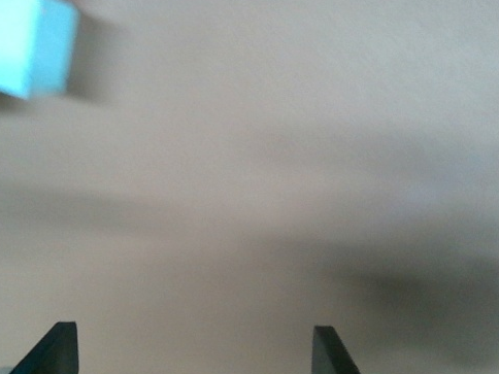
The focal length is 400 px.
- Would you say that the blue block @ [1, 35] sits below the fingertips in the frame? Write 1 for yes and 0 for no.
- 0.
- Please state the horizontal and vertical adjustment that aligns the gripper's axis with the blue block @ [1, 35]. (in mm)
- Left 115 mm, up 147 mm.
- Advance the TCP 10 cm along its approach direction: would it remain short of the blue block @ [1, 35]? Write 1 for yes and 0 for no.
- 0
